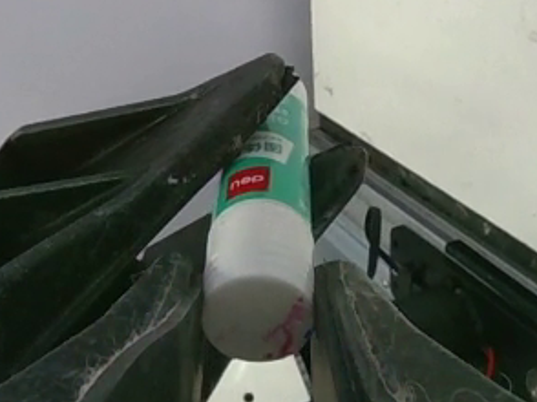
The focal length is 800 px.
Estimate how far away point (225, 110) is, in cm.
16.2
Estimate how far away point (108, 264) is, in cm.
15.6
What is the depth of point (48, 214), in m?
0.179
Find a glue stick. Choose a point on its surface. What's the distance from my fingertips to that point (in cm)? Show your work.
Where the fingertips would meet: pixel (257, 266), depth ≈ 14.9 cm
Glue stick: pixel (260, 229), depth ≈ 14.0 cm
Forward = object depth - fingertip depth = 14.0 - 14.9 = -0.9 cm
Right of the fingertips ≈ 0.1 cm
Down from the fingertips ≈ -0.8 cm
Total distance = sqrt(forward^2 + right^2 + down^2) = sqrt((-0.9)^2 + 0.1^2 + (-0.8)^2) = 1.2 cm
